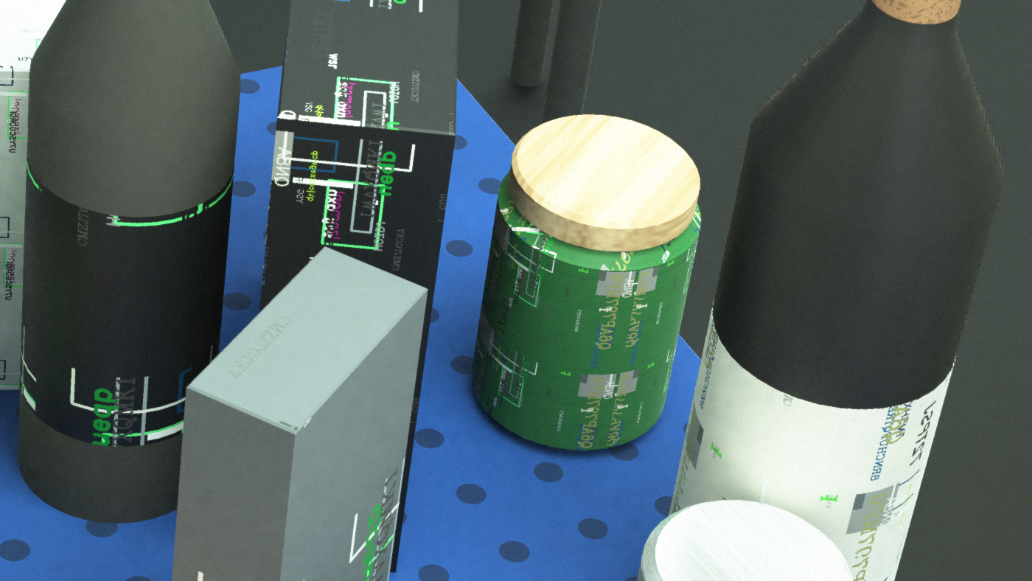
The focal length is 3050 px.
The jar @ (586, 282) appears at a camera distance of 1192 mm.
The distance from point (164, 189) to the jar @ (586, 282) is 187 mm.
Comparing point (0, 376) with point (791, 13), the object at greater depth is point (791, 13).
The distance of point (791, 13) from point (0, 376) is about 1589 mm.
